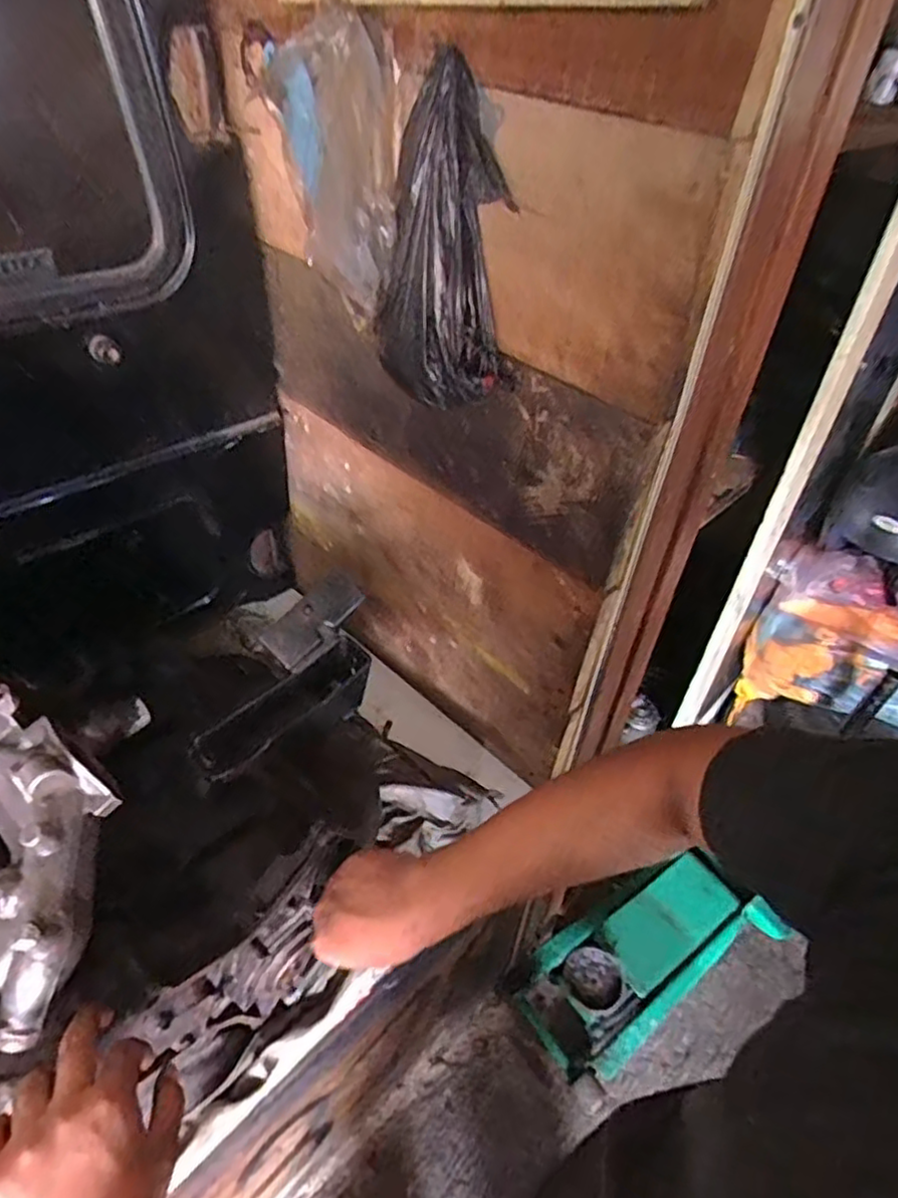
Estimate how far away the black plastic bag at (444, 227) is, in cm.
58.3
